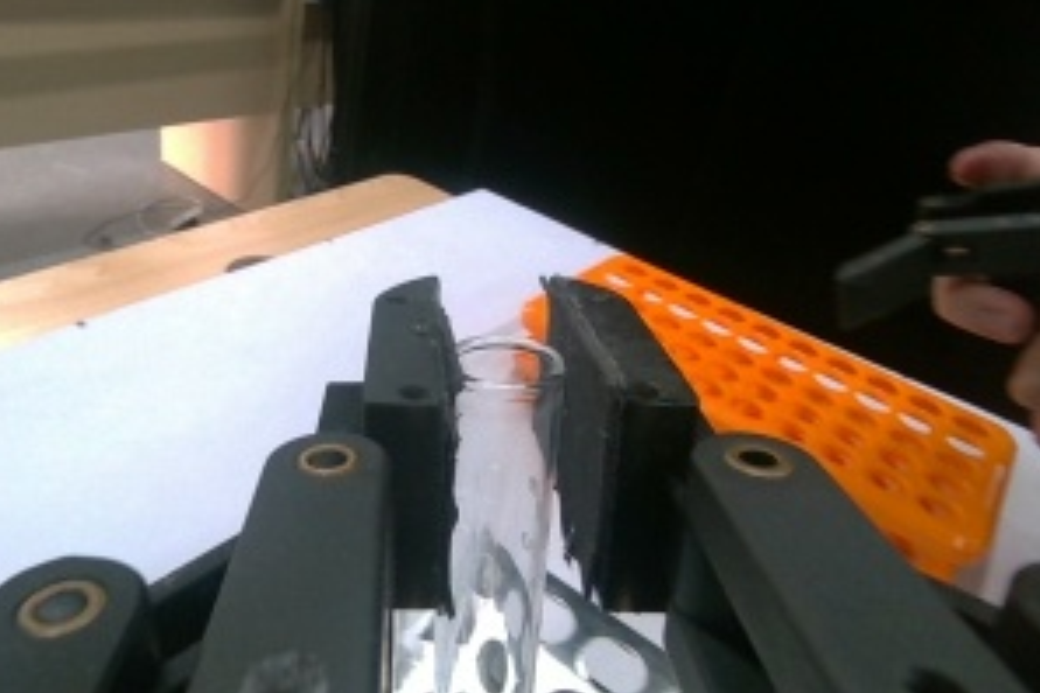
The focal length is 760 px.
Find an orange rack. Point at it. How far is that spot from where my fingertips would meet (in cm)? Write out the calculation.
Where the fingertips would meet: at (484, 346), depth: about 11.2 cm
Orange rack: at (915, 453), depth: about 37.1 cm
Ahead = object depth - fingertip depth = 37.1 - 11.2 = 25.9 cm
Right of the fingertips: about 23.5 cm
Down from the fingertips: about 5.7 cm
Total distance = sqrt(ahead^2 + right^2 + down^2) = sqrt(25.9^2 + 23.5^2 + 5.7^2) = 35.4 cm
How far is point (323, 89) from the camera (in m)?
1.811
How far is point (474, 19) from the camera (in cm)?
142.2
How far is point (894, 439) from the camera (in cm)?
37.8
